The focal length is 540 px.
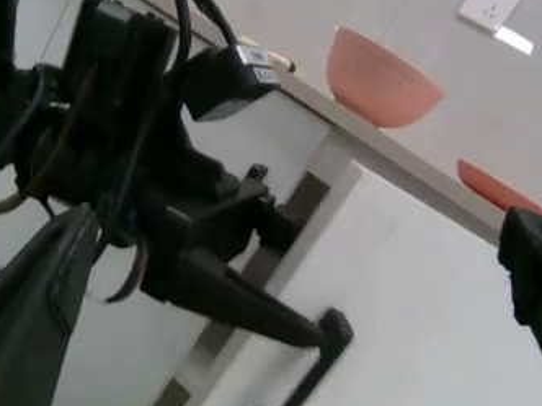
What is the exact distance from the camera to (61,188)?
0.896ft

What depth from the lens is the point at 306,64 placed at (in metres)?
1.18

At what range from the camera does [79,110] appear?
10.30 inches

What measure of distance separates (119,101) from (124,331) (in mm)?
470

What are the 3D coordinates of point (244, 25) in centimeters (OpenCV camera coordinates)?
(-6.5, -40.7, 124.2)

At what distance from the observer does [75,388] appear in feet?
2.29

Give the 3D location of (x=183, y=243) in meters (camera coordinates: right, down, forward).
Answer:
(-0.044, 0.021, 0.260)

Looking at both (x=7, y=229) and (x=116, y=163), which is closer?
(x=116, y=163)

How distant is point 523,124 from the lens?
1017 mm

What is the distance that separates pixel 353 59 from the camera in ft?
1.93

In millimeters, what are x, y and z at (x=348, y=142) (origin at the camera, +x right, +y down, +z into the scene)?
(77, -60, 543)

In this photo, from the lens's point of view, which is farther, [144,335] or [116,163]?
[144,335]

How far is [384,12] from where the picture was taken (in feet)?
3.65

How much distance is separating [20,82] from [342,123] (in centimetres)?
32.6

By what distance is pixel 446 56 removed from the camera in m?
1.07

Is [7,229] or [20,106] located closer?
[20,106]

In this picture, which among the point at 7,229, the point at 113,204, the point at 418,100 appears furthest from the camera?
the point at 7,229

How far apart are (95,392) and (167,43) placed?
56.9 centimetres

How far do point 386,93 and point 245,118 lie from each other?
0.16 metres

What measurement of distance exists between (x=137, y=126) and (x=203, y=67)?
0.04m

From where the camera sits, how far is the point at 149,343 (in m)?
0.65

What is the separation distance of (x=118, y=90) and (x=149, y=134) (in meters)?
0.03

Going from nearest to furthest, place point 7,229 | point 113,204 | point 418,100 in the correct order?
point 113,204 → point 418,100 → point 7,229
